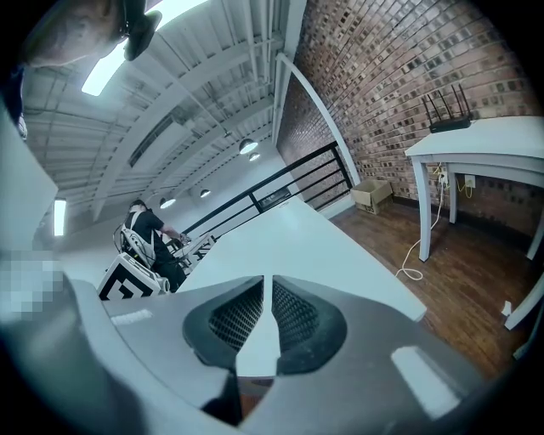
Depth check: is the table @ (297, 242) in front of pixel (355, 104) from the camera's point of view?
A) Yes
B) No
A) Yes
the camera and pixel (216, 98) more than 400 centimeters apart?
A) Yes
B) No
B) No
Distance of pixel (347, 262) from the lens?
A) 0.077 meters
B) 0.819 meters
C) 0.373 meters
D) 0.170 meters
D) 0.170 meters
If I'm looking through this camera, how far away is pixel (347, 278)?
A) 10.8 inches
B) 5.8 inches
B) 5.8 inches
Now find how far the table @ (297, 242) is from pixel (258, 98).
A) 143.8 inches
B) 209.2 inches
A) 143.8 inches
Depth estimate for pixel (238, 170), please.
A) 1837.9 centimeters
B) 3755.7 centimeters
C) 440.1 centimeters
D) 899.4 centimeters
C) 440.1 centimeters
